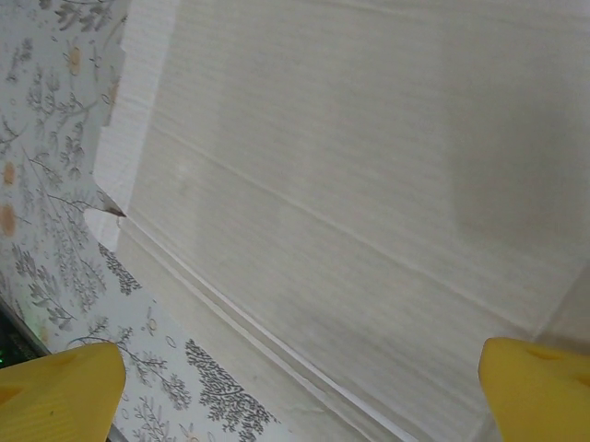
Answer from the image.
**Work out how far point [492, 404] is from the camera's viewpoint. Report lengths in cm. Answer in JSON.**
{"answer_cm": 9.0}

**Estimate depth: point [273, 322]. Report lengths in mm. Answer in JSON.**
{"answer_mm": 147}

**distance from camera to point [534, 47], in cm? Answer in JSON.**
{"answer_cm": 9.5}

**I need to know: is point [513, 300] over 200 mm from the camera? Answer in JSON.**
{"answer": false}

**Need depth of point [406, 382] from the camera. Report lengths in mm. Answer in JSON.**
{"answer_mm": 118}

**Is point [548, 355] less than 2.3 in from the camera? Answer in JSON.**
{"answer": false}

